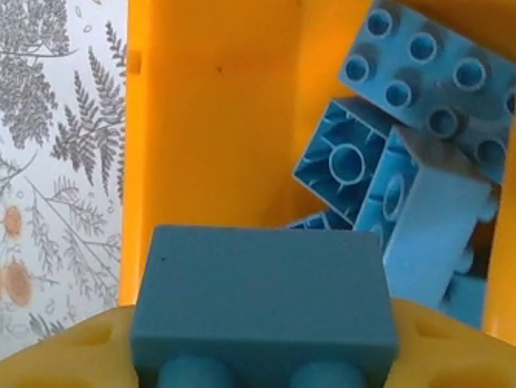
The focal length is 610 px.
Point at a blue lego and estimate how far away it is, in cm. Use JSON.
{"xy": [263, 353], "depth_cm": 7.4}
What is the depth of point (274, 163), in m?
0.222
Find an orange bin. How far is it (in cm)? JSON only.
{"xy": [246, 23], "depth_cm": 20.1}
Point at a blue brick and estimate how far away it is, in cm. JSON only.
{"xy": [339, 163], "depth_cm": 19.7}
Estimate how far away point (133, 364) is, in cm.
7.5
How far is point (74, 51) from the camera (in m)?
0.326
